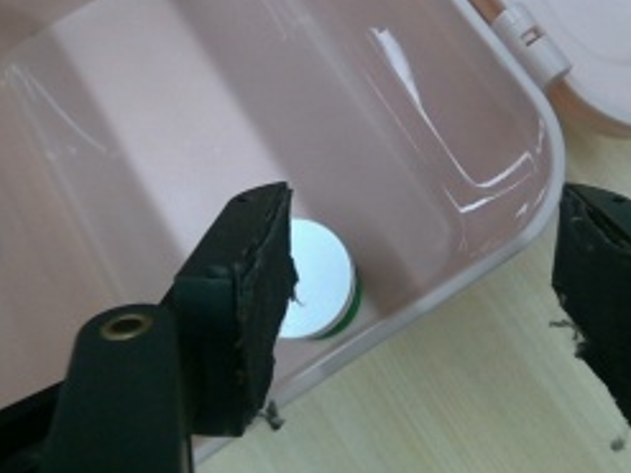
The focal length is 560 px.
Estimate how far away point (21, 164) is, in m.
0.257
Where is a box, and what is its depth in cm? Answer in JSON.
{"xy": [93, 139], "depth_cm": 26.0}
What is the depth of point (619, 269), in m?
0.078
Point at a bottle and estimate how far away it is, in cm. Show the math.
Pixel: (323, 282)
Opposite edges: (317, 337), (329, 228)
Apparent size = sqrt((329 - 317)^2 + (337 - 228)^2) = 110 px
Real size: about 3.6 cm
Depth = focal length * real size / apparent size = 560 * 3.6 / 110 = 18.3 cm
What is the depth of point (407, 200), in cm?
25.0
